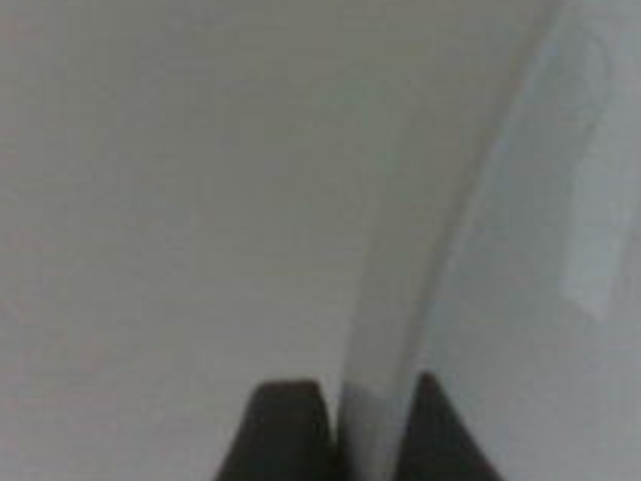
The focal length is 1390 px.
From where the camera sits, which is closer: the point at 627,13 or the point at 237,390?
the point at 627,13

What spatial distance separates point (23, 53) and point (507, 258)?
0.072 m

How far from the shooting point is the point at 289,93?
0.183m

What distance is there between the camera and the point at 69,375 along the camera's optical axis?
18.9 centimetres

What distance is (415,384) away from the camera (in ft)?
0.408

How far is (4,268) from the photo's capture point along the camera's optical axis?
0.592 ft

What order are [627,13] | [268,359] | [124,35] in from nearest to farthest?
[627,13]
[124,35]
[268,359]

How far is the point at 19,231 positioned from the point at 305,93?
0.041 metres

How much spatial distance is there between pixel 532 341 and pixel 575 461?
1.4 cm

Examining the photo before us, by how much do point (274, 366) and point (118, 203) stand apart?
0.112ft

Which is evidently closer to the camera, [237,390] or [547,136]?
[547,136]

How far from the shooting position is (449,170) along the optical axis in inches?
5.17

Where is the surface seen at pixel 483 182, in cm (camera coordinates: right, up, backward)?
(1.5, 0.5, -12.7)

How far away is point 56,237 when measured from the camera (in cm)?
18.1

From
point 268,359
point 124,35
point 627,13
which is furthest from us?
point 268,359

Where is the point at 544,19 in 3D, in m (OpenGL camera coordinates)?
(0.020, 0.020, -0.125)

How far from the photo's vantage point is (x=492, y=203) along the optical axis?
12.8cm

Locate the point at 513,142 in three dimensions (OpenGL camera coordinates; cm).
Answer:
(1.8, 0.9, -12.7)

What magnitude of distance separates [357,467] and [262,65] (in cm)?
7.8

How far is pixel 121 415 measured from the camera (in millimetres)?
194

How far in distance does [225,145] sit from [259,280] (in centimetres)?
2.0

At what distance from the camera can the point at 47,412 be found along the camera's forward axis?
7.48 inches
